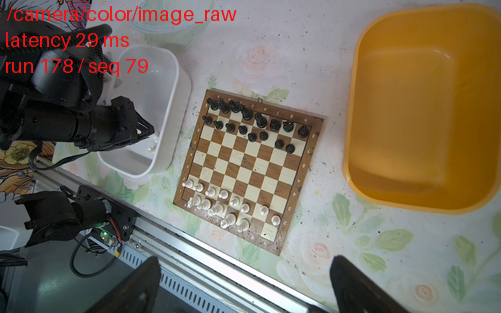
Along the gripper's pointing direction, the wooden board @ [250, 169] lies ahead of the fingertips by 233 millimetres.
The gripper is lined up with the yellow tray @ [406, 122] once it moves 261 millimetres to the right and 20 millimetres up.
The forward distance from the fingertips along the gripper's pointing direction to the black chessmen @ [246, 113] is 265 millimetres.
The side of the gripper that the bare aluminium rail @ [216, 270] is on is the left.
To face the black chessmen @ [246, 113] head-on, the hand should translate 6 millimetres to the right and 22 millimetres up.
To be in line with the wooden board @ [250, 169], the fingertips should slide 13 millimetres to the right.
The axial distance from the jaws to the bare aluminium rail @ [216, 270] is 171 millimetres.
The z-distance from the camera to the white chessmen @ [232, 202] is 319 millimetres.
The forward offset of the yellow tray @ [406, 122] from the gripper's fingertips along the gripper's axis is 215 millimetres.
